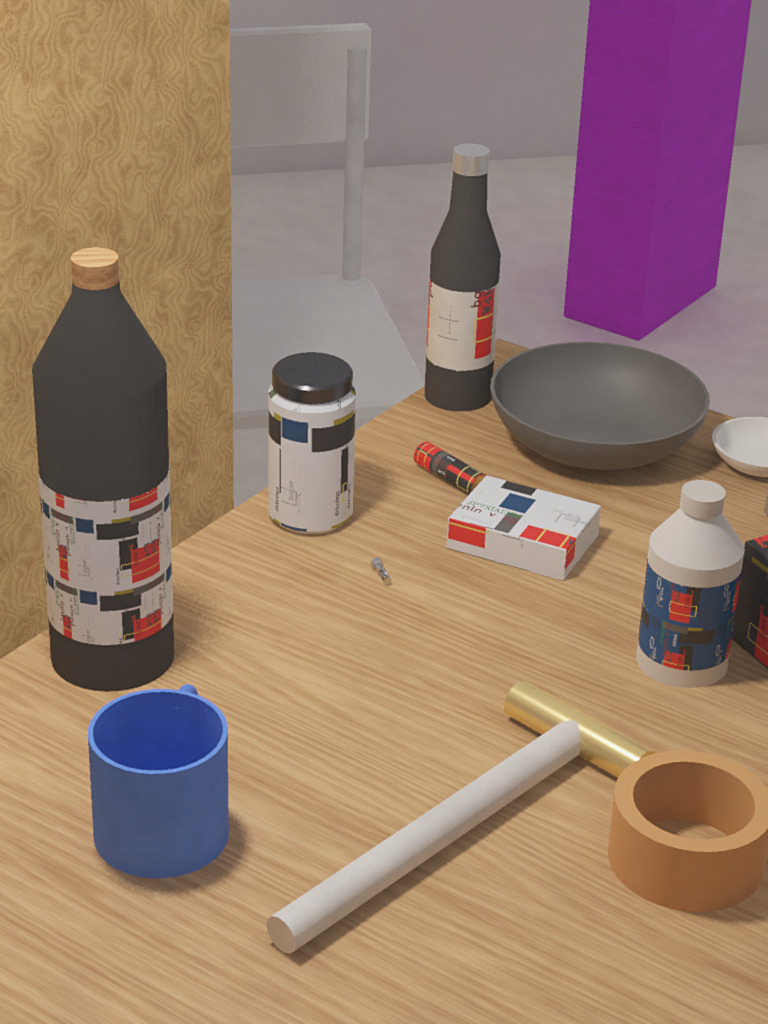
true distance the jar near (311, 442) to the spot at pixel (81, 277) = 0.32 meters
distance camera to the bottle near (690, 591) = 1.43 meters
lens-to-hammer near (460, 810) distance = 1.31 meters
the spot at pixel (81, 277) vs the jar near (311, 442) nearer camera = the spot at pixel (81, 277)
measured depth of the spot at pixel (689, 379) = 1.78 meters
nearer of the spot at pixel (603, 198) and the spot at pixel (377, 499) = the spot at pixel (377, 499)
